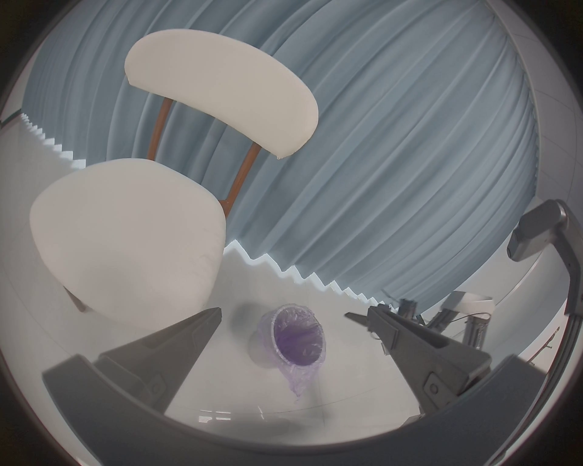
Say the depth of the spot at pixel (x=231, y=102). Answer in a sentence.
The spot at pixel (x=231, y=102) lies at roughly 286 mm from the camera.
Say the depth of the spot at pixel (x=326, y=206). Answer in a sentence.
The spot at pixel (x=326, y=206) lies at roughly 716 mm from the camera.
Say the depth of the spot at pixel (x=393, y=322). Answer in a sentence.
The spot at pixel (x=393, y=322) lies at roughly 68 mm from the camera.
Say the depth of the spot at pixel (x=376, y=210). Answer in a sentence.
The spot at pixel (x=376, y=210) lies at roughly 711 mm from the camera.
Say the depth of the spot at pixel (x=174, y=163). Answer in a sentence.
The spot at pixel (x=174, y=163) lies at roughly 509 mm from the camera.
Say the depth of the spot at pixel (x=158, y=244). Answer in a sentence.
The spot at pixel (x=158, y=244) lies at roughly 206 mm from the camera.
